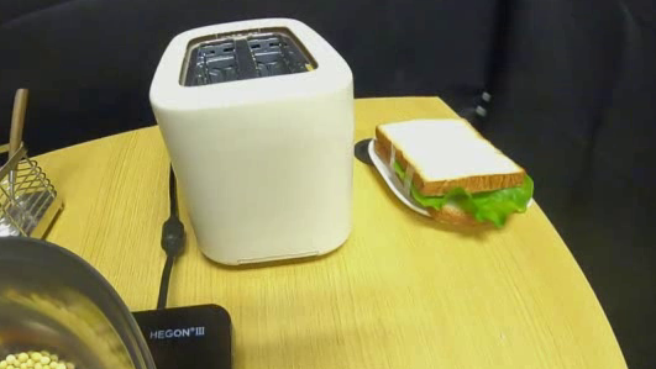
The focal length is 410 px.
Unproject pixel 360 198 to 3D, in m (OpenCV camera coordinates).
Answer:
(0.030, 0.013, 0.370)

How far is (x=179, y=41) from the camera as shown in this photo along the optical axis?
31.4 centimetres

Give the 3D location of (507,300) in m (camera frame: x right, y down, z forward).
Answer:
(0.145, 0.089, 0.278)

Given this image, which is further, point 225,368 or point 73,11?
point 73,11

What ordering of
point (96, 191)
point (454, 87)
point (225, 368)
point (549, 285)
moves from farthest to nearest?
point (454, 87) > point (96, 191) > point (549, 285) > point (225, 368)

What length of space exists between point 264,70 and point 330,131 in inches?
2.52

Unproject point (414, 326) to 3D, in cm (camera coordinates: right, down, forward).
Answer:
(6.5, 10.8, 25.9)

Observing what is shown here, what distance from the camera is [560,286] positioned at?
28.9 cm

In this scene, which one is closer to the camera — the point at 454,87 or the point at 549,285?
the point at 549,285

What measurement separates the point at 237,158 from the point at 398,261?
16.0cm

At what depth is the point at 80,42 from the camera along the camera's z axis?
499mm

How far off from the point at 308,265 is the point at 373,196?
107mm

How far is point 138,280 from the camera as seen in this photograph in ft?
0.955

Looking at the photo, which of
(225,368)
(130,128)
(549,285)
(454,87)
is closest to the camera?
(225,368)

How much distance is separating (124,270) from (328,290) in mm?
177

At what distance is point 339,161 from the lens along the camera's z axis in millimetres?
248

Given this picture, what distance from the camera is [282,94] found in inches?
8.13

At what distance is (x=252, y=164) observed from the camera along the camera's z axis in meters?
0.231

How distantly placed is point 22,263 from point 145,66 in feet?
1.667

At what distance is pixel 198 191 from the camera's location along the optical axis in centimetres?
24.2

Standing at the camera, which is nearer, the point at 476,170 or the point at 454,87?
the point at 476,170

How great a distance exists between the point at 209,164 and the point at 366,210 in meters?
0.171

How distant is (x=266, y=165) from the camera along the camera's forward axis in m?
0.234
